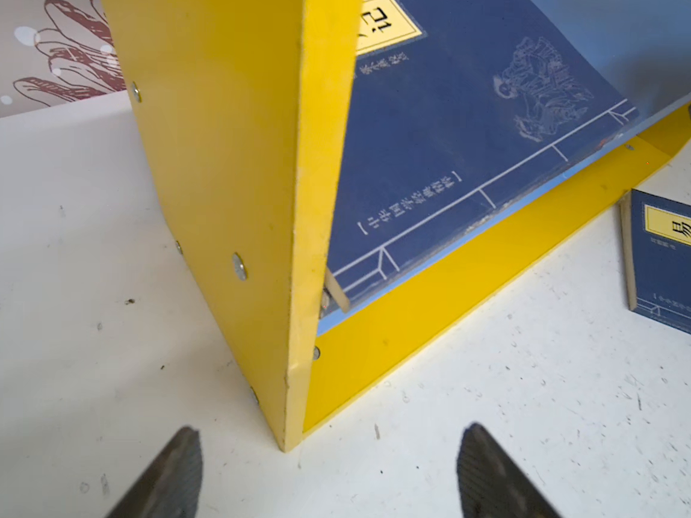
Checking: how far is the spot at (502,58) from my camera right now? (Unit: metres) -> About 0.196 m.
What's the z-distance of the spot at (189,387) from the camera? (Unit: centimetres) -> Roughly 27.1 cm from the viewpoint.
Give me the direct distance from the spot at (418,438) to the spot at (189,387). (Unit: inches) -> approx 5.9 in
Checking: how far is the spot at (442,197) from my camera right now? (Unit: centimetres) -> It's roughly 15.1 cm from the lens.
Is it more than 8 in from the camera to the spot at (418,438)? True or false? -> True.
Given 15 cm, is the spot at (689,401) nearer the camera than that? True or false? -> False.
